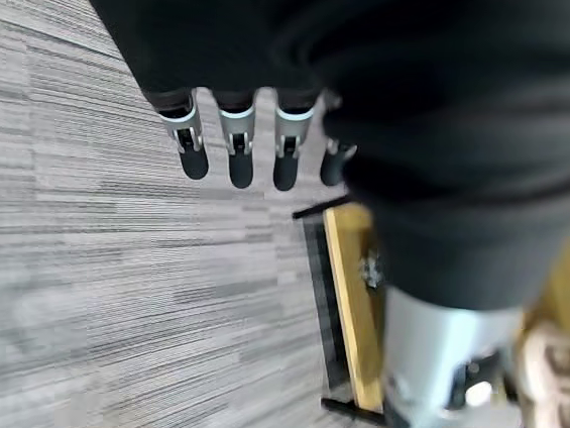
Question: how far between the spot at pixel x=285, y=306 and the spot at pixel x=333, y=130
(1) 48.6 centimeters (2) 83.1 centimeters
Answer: (2)

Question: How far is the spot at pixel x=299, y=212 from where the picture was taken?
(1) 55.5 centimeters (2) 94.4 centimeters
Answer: (2)

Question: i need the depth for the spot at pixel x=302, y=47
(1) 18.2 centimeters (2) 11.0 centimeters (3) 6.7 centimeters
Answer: (3)

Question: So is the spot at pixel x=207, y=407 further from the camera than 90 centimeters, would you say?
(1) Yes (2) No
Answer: (2)

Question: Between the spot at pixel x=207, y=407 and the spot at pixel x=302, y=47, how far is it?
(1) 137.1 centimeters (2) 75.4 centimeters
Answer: (2)

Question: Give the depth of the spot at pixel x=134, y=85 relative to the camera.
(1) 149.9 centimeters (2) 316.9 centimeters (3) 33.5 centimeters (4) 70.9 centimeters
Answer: (4)

